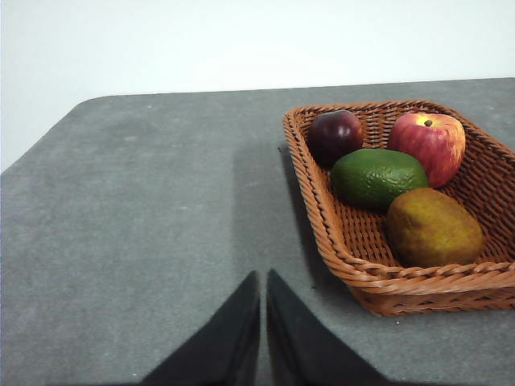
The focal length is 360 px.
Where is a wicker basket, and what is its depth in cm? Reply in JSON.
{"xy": [368, 251], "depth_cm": 29.6}
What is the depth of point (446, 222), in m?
0.25
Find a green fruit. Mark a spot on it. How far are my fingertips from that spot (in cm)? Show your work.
Where the fingertips would meet: pixel (266, 281), depth ≈ 12.3 cm
Green fruit: pixel (368, 177), depth ≈ 31.3 cm
Ahead = object depth - fingertip depth = 31.3 - 12.3 = 19.0 cm
Right of the fingertips ≈ 8.9 cm
Down from the fingertips ≈ -4.4 cm
Distance = √(ahead² + right² + down²) = √(19.0² + 8.9² + (-4.4)²) = 21.4 cm
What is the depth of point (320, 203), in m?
0.27
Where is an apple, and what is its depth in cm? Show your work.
Position in the image: (431, 137)
Opposite edges: (402, 116), (459, 166)
Size in the image = √((459 - 402)² + (166 - 116)²) = 76 px
Actual size ≈ 7.0 cm
Depth = focal length · actual size / size in the image = 360 · 7.0 / 76 = 33.2 cm
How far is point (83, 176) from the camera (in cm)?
42.7
